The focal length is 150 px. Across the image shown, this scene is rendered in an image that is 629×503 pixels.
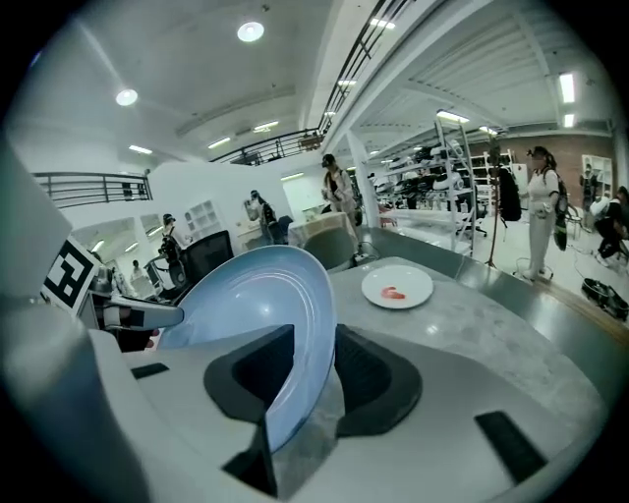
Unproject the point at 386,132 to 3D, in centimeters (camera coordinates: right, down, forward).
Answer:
(195.8, -336.7, 320.6)

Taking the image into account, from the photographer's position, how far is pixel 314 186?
572.8 cm

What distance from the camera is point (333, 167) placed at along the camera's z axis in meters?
1.845

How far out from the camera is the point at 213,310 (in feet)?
0.521

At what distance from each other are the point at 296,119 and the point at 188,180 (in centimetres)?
619.8

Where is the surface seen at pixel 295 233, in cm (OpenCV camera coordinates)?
(-22.8, -23.0, 164.4)

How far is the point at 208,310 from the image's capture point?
158 millimetres

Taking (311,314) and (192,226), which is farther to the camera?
(192,226)

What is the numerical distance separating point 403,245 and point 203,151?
9.942 m

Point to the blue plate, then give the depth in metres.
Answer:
(255, 305), 0.155 metres

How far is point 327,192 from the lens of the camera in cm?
192.8

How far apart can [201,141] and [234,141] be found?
1.673 meters

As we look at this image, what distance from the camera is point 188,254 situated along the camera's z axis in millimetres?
1101

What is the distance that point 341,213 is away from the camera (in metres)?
1.711

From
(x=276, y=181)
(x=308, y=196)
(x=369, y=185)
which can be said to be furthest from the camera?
(x=308, y=196)

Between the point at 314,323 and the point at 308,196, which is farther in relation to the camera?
the point at 308,196

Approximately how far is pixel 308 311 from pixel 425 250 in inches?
92.00

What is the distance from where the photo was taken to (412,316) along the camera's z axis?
21.8 centimetres
